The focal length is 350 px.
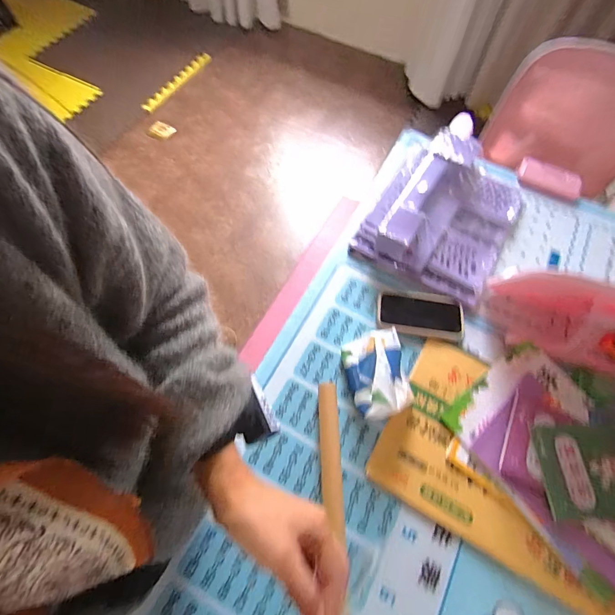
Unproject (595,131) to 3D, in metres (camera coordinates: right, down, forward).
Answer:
(0.663, -0.404, 0.797)

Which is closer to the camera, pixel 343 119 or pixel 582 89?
pixel 582 89

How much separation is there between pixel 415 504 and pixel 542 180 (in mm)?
635

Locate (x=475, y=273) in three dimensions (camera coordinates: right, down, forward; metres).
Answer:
(0.292, -0.059, 0.600)

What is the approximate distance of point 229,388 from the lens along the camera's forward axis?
0.966 feet

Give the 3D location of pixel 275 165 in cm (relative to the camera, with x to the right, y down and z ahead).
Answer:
(-12.5, -56.2, 136.5)

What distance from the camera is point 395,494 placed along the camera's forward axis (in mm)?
476

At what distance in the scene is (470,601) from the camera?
0.424m

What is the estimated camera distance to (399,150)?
720 millimetres

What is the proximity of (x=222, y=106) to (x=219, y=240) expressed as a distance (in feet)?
1.866

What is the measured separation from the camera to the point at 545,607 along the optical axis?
41.7cm

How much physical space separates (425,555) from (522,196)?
0.628m

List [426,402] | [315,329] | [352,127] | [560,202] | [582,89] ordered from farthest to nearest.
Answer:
[352,127], [582,89], [560,202], [315,329], [426,402]

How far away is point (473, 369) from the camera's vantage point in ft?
1.770

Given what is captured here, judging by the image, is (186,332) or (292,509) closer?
(292,509)

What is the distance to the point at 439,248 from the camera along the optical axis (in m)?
0.601

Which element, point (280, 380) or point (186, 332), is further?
point (280, 380)

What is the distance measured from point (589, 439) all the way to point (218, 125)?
4.890 ft

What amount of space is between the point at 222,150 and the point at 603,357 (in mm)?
1356

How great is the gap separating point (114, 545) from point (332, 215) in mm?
1339

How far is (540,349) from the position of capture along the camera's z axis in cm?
53.5

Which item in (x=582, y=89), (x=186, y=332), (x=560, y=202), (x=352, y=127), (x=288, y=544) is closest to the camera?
(x=288, y=544)

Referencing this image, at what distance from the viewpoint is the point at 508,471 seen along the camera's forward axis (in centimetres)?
47.1
